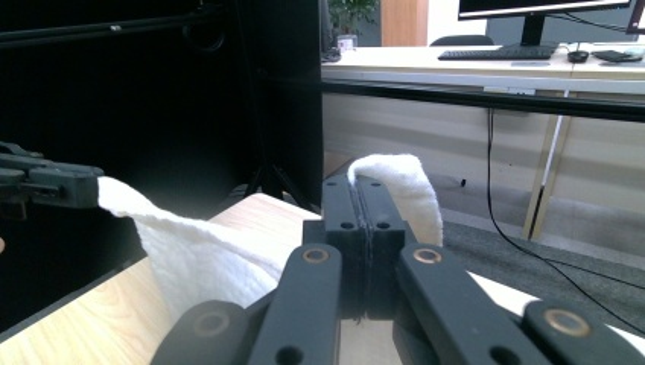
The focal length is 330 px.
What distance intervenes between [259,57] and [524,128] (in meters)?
1.11

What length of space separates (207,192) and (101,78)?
0.65 meters

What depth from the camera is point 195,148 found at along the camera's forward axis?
1.46 m

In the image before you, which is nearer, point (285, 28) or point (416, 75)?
point (285, 28)

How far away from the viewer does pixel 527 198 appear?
1731 mm

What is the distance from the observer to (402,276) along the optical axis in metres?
0.07

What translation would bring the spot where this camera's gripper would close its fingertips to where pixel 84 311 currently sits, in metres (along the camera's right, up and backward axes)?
(-0.373, -0.192, -0.391)

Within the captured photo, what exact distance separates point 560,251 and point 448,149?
2.085 feet

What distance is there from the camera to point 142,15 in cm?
116.5

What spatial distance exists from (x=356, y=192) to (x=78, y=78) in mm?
1272

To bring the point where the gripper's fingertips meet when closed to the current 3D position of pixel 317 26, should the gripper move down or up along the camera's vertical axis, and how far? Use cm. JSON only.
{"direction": "up", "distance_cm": 57.6}

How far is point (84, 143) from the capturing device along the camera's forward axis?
1.10m

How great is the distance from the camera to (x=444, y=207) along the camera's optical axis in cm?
174.4

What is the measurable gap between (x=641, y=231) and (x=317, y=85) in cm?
154.6

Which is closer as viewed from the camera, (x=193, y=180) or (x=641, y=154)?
(x=641, y=154)

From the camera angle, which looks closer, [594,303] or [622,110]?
[622,110]

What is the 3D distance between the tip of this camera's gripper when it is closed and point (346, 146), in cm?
173.7

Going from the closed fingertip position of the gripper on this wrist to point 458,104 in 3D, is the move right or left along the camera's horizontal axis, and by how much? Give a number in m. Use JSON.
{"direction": "right", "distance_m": 0.436}

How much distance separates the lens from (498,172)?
55.32 inches

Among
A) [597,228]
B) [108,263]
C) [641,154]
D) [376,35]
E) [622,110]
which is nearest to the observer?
[622,110]

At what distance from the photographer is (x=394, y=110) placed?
1550 millimetres

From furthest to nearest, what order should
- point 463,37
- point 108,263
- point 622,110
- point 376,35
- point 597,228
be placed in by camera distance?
point 376,35
point 463,37
point 597,228
point 108,263
point 622,110

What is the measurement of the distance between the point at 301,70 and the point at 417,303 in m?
1.35

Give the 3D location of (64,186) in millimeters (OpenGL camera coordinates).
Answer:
(-169, -3, -216)

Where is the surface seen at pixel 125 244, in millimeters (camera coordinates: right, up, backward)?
(-810, -256, -1356)

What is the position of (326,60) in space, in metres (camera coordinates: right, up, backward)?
(0.023, 0.643, -1.741)

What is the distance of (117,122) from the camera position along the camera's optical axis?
1.17 meters
